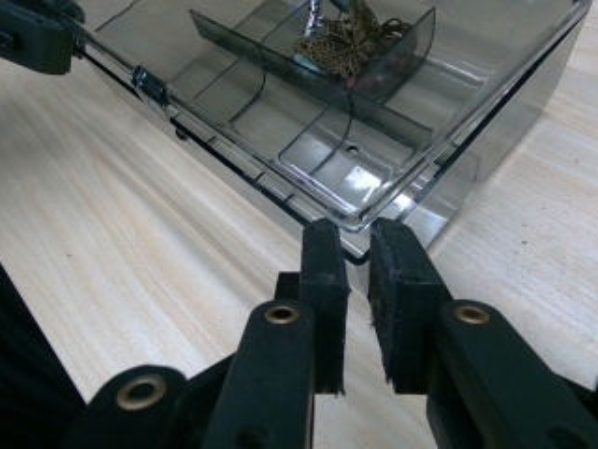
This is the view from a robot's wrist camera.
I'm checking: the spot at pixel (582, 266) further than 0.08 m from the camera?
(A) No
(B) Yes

(B)

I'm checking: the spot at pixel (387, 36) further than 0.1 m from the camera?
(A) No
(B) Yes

(B)

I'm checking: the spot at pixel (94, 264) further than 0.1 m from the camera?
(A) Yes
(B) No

(A)

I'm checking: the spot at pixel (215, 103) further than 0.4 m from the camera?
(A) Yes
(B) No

(B)

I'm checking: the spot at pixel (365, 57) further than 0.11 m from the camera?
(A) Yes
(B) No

(A)

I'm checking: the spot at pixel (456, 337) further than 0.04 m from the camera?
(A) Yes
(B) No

(A)

